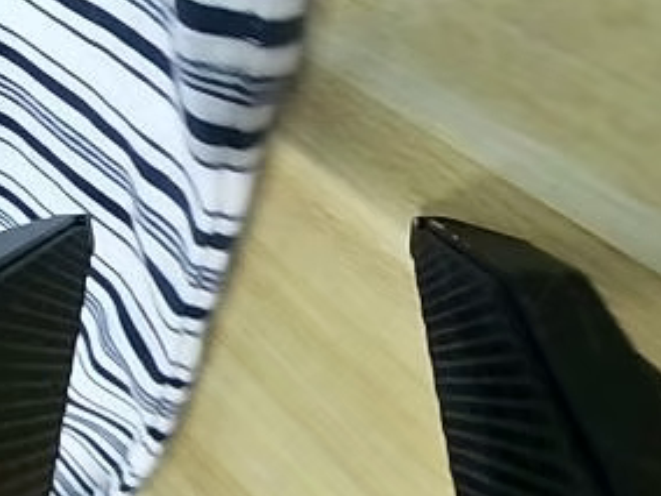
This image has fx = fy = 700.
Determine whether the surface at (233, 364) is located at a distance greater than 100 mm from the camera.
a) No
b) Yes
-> b
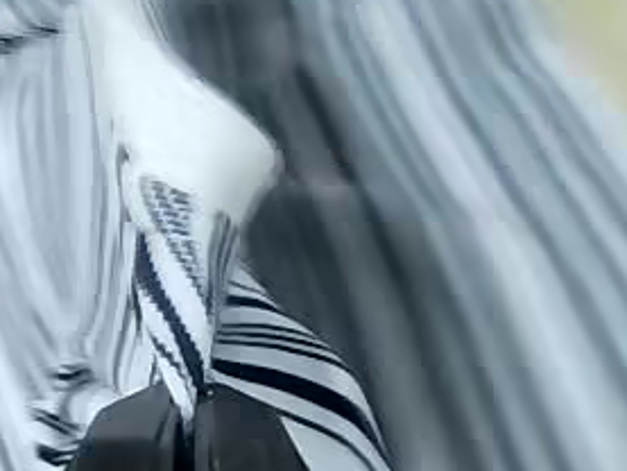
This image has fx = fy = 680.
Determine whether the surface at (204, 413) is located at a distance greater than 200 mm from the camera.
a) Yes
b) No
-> b
